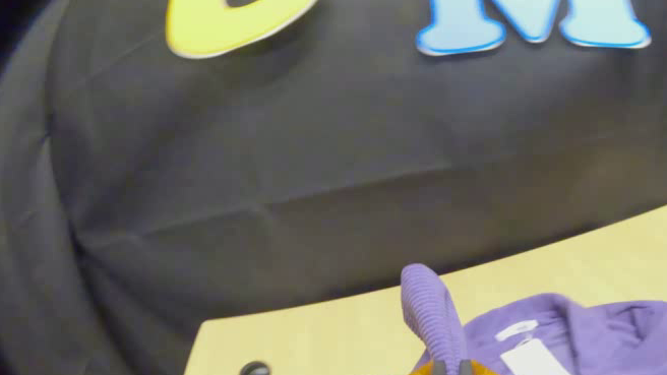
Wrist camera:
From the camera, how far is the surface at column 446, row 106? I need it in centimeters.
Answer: I'd estimate 45.0 centimeters.
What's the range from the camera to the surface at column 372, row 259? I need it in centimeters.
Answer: It's 55.8 centimeters away.
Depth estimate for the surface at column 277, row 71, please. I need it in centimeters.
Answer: Roughly 49.7 centimeters from the viewpoint.
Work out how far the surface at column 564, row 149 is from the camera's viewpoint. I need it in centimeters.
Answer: The camera is 43.5 centimeters from the surface at column 564, row 149.
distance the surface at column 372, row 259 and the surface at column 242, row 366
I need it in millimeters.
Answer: roughly 317 millimeters
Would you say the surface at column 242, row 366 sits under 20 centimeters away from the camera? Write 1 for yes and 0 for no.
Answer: 0
